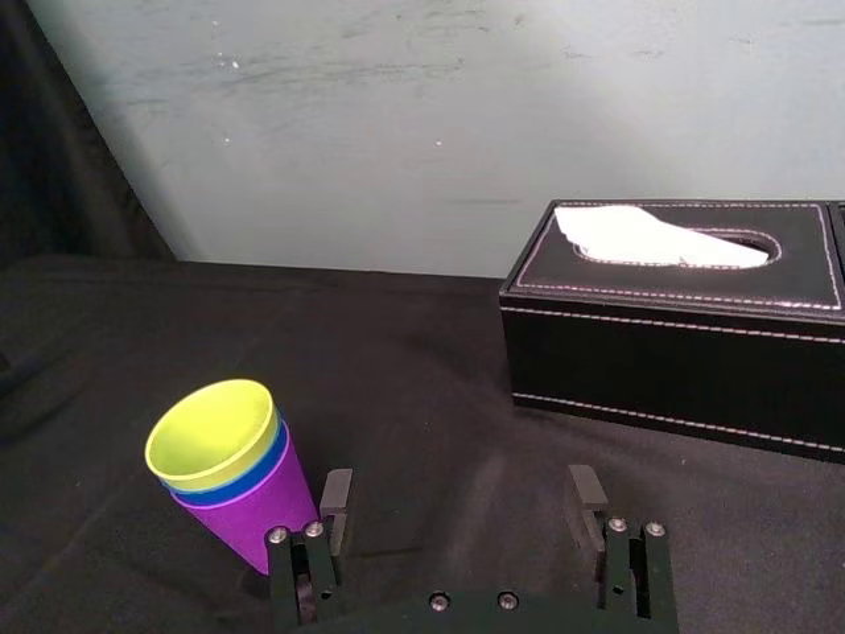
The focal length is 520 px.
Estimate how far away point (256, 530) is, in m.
0.26
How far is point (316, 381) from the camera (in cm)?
42.9
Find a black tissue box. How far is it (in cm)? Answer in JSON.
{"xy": [729, 355], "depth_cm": 26.8}
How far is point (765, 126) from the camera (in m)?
0.54
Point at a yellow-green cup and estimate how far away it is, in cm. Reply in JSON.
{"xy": [221, 428], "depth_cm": 28.4}
